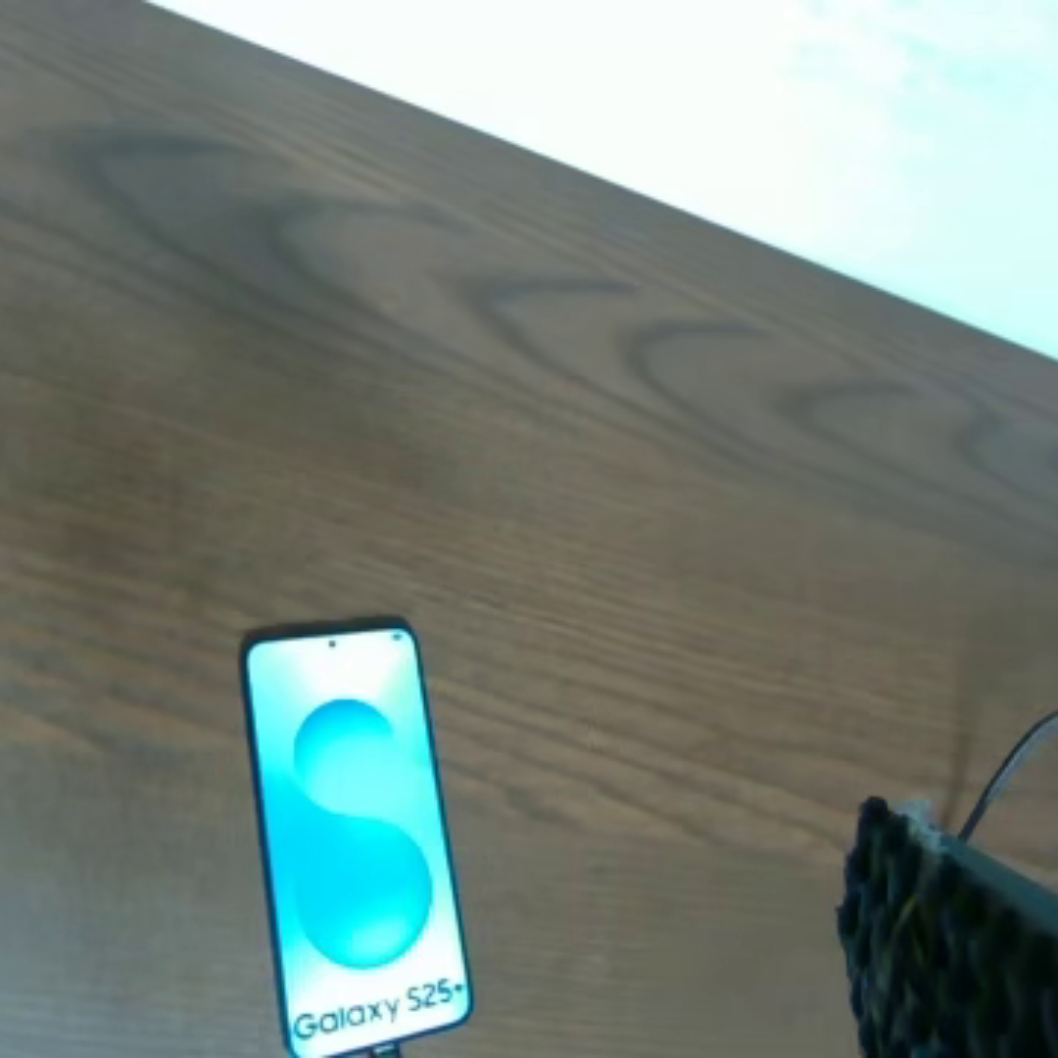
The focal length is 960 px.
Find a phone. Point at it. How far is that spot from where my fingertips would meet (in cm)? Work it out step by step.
Where the fingertips would meet: at (398, 868), depth ≈ 9.5 cm
Phone: at (351, 806), depth ≈ 37.7 cm
Forward = object depth − fingertip depth = 37.7 − 9.5 = 28.2 cm
Right of the fingertips ≈ -2.2 cm
Down from the fingertips ≈ 7.5 cm
Straight-line distance = √(forward² + right² + down²) = √(28.2² + (-2.2)² + 7.5²) = 29.3 cm
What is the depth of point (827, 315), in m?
0.57
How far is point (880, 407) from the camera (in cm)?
57.0
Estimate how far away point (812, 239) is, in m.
0.57
